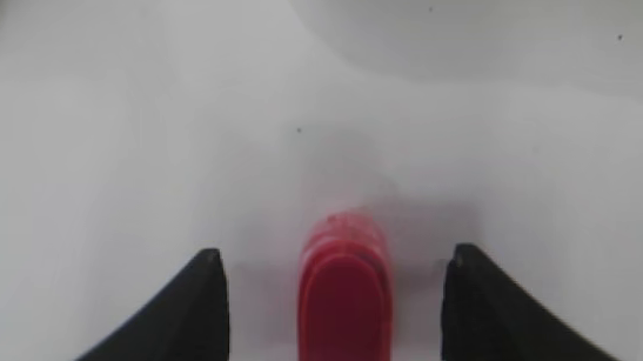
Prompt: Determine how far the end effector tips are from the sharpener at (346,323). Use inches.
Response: ~0.5 inches

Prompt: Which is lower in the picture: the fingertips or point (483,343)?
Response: point (483,343)

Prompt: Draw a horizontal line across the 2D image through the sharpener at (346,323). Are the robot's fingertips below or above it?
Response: above

